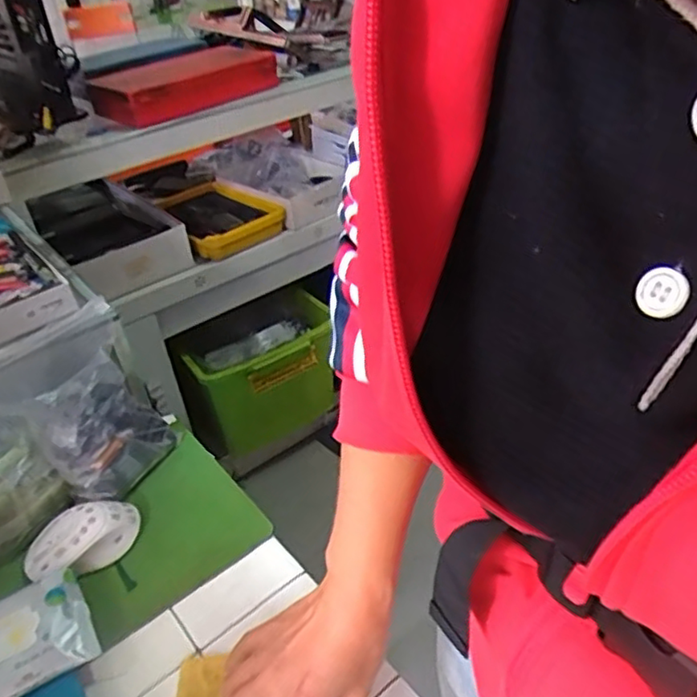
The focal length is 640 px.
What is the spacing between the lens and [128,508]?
0.60 metres

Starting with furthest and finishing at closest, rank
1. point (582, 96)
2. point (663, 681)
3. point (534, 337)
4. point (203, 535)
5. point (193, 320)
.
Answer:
point (193, 320) > point (203, 535) > point (663, 681) > point (534, 337) > point (582, 96)

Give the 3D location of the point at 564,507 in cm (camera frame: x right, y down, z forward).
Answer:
(6.3, 4.7, 18.7)

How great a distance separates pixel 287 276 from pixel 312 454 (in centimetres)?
44.3

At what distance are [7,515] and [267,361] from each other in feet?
2.80

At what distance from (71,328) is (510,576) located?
478mm

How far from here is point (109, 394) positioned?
2.030ft

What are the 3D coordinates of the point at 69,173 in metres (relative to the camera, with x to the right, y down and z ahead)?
(-0.450, -0.283, 1.027)

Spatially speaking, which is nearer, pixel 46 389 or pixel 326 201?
pixel 46 389

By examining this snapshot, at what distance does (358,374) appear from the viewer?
1.226 feet

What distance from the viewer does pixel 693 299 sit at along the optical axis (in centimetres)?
15.8

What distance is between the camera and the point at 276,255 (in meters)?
1.41

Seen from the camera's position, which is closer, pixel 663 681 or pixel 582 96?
pixel 582 96

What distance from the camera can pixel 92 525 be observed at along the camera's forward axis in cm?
56.4

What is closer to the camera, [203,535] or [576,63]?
[576,63]

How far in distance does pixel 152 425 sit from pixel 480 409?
1.709 ft

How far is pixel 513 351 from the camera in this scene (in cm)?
20.1

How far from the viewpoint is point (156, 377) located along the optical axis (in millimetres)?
1315

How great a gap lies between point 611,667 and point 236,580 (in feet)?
1.17

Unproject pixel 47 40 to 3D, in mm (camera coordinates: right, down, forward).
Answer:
(-473, -485, 1001)

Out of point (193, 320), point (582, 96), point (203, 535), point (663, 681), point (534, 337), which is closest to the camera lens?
point (582, 96)

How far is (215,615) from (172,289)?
85.3 centimetres

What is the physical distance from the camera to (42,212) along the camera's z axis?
1185 mm
